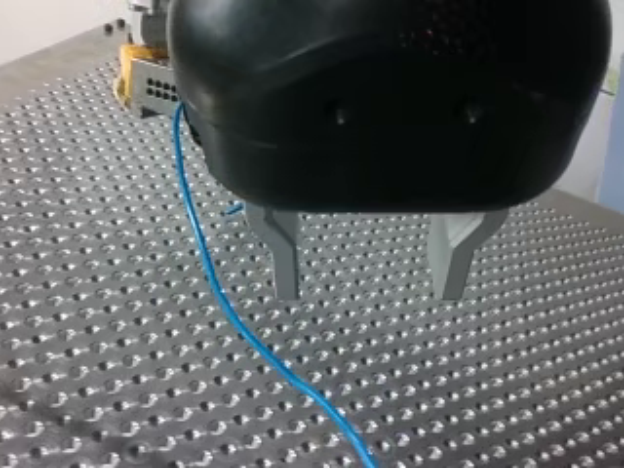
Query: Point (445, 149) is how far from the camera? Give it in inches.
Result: 3.4 inches.
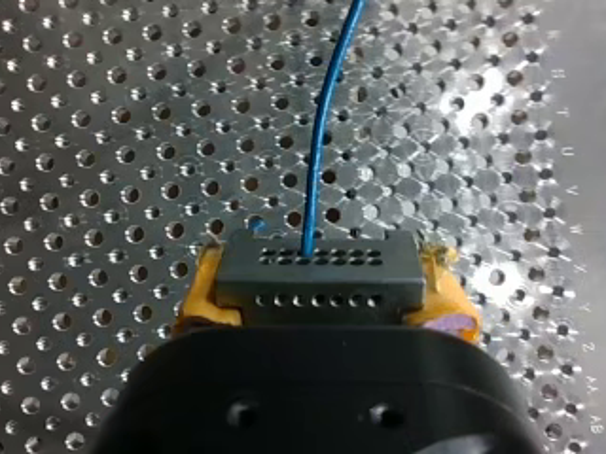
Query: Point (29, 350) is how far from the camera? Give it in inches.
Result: 11.3 inches.
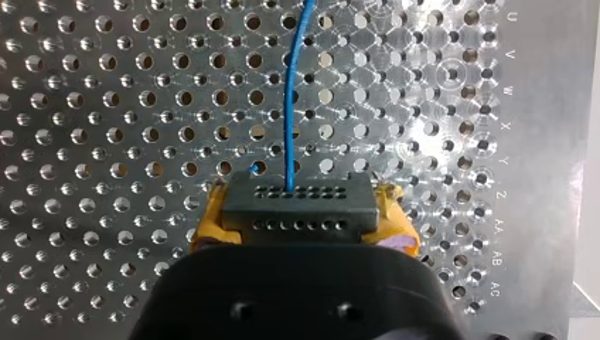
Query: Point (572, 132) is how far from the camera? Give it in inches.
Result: 9.8 inches.
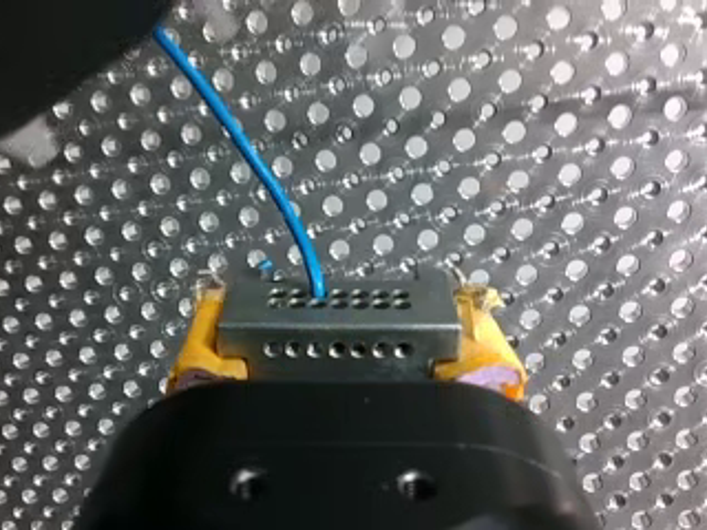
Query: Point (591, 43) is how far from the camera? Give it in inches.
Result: 10.3 inches.
